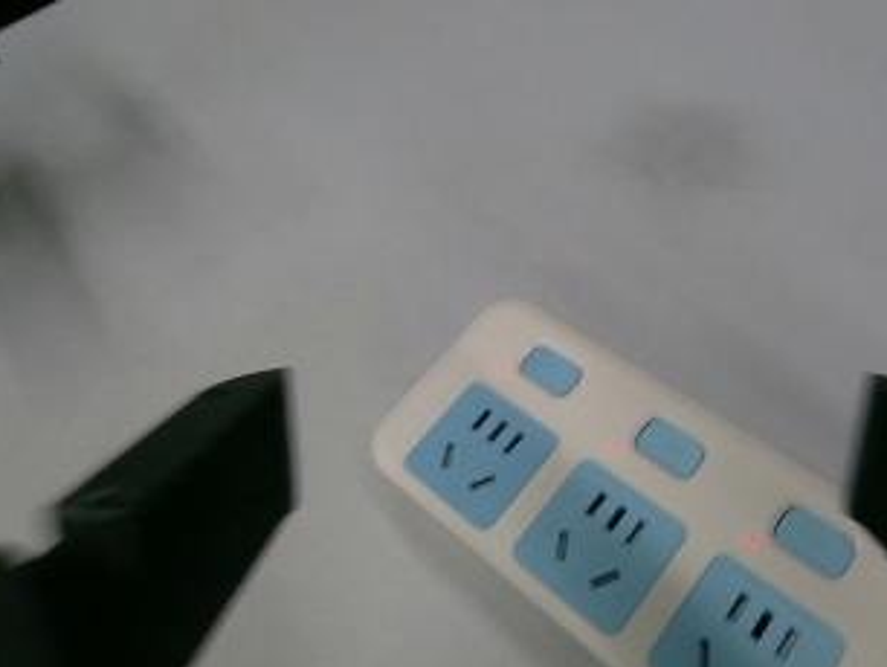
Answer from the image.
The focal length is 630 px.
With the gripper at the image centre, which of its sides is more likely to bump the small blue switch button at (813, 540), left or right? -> right
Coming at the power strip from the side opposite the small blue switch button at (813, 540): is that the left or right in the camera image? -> left
